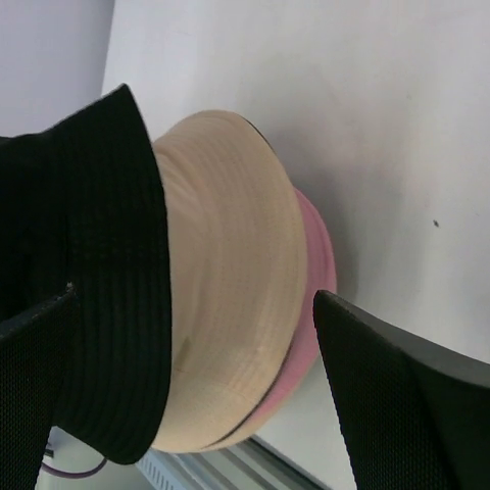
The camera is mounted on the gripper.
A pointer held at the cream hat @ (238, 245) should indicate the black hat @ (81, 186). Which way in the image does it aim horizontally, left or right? left
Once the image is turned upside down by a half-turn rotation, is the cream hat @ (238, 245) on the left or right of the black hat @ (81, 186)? left
